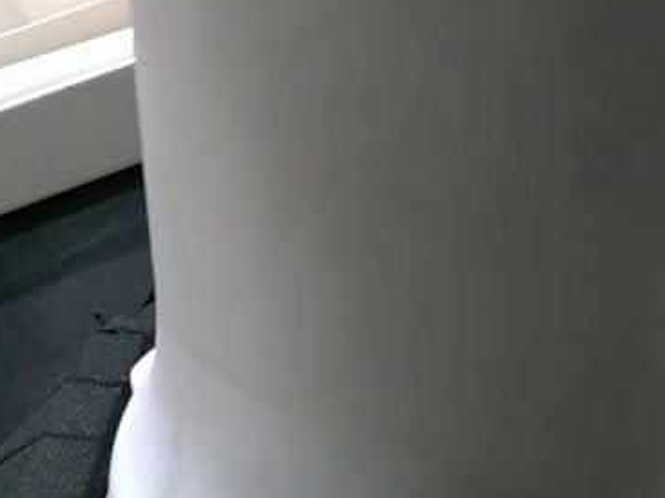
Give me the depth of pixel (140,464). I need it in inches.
Roughly 2.6 inches from the viewpoint.
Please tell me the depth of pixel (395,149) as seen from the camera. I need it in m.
Estimated at 0.051 metres.
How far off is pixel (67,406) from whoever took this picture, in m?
Roughly 0.073 metres.
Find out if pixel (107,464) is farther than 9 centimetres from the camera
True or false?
False
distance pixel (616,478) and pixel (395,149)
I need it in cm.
Approximately 3.3 centimetres.
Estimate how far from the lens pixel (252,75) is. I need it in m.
0.054 metres, roughly.
